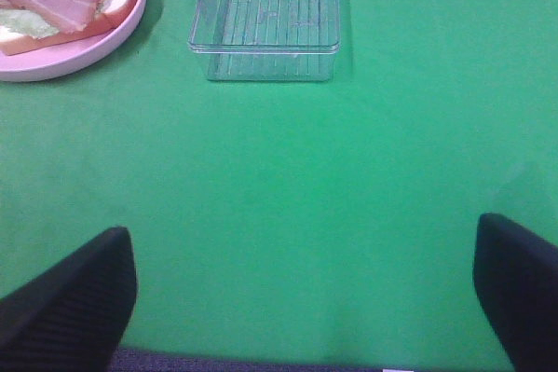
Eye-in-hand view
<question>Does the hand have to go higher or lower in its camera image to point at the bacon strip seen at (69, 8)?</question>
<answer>Go up.</answer>
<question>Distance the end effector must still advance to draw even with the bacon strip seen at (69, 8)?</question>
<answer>Around 379 millimetres forward.</answer>
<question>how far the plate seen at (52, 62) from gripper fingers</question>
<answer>387 millimetres from the fingertips.</answer>
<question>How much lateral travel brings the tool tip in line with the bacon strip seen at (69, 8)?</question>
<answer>Looks like 217 millimetres left.</answer>
